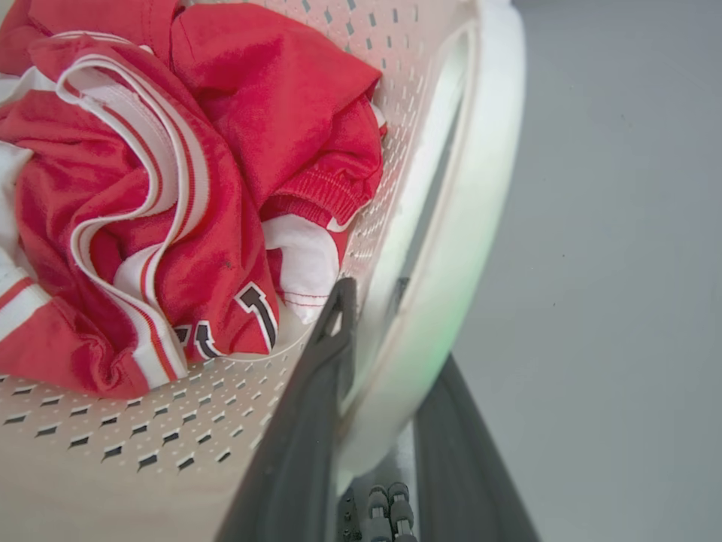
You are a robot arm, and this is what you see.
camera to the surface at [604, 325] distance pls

14 inches

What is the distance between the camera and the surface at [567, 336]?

14 inches

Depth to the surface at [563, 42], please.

15 inches

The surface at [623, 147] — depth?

14 inches

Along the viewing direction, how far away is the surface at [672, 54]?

15 inches

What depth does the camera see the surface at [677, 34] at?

15 inches

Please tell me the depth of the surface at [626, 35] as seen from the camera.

15 inches

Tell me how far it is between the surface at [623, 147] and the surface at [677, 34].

6 inches

